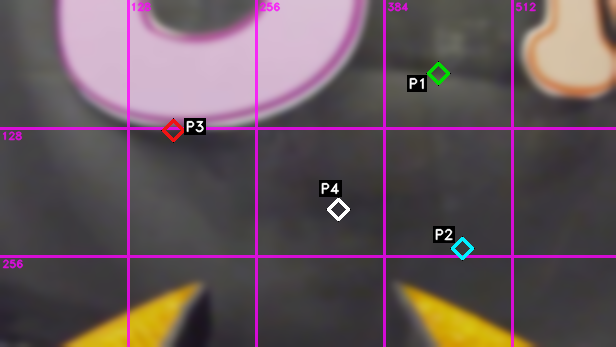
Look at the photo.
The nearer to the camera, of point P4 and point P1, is point P1.
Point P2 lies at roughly 25.4 cm from the camera.
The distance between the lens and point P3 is 24.5 cm.
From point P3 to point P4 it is 13.7 cm.
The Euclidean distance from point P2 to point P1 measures 15.3 cm.
